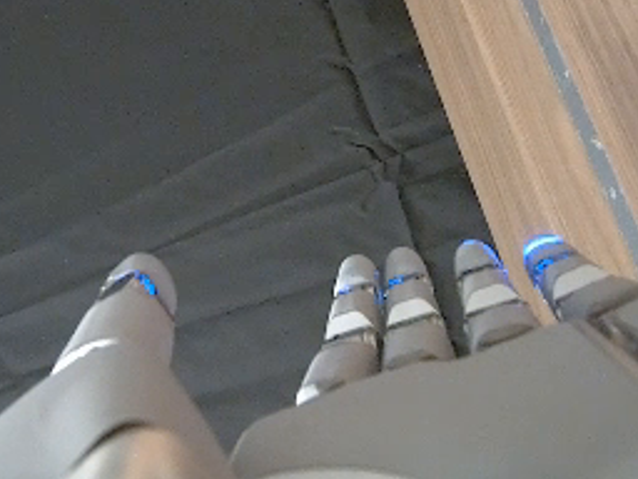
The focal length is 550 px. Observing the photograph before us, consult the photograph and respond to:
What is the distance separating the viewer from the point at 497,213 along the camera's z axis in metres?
0.492

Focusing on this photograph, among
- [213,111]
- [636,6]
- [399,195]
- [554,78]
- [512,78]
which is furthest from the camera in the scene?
[213,111]

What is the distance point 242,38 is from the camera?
730 millimetres

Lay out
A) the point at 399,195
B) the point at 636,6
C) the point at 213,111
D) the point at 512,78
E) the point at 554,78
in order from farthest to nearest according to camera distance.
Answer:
the point at 213,111
the point at 399,195
the point at 512,78
the point at 554,78
the point at 636,6

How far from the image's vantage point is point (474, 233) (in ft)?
2.033

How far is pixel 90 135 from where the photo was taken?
77.4 cm

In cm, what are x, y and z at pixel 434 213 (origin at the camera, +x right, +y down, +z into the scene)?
(12.5, -2.8, 63.5)

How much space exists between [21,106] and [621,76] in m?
0.837

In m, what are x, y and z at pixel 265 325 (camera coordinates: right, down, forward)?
(-0.069, 0.096, 0.675)

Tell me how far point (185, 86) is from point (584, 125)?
0.578 m

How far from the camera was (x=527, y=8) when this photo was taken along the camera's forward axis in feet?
1.002

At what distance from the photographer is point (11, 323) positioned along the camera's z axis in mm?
754

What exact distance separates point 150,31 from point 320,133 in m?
0.307

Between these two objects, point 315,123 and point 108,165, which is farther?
point 108,165

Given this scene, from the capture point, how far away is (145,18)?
780mm

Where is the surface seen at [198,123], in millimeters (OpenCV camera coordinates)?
(-168, -146, 733)

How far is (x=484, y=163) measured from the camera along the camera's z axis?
484 mm

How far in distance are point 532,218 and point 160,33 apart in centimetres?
58.3

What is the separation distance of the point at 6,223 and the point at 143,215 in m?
0.235

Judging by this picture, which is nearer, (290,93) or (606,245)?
(606,245)

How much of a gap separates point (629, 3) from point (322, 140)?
0.478 meters

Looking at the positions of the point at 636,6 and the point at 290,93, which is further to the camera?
the point at 290,93

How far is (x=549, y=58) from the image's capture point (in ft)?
0.978
